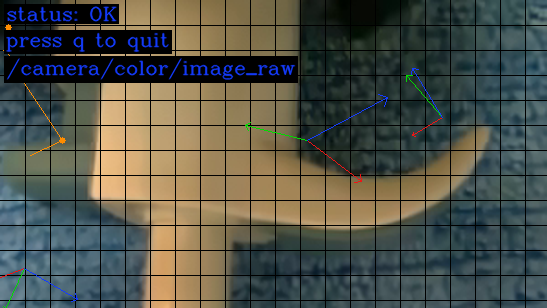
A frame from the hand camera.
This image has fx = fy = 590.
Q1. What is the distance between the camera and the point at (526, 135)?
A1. Around 0.102 meters.

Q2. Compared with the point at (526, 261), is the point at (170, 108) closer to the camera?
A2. Yes.

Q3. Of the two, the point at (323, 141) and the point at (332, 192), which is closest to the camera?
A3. The point at (332, 192).

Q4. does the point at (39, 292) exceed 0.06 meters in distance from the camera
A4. Yes.

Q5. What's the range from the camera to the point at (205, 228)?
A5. Around 0.068 meters.

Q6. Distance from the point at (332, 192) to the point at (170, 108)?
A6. Around 0.021 meters.

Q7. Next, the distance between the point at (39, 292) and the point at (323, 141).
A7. Around 0.049 meters.

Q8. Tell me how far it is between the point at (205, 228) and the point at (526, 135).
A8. Around 0.060 meters.

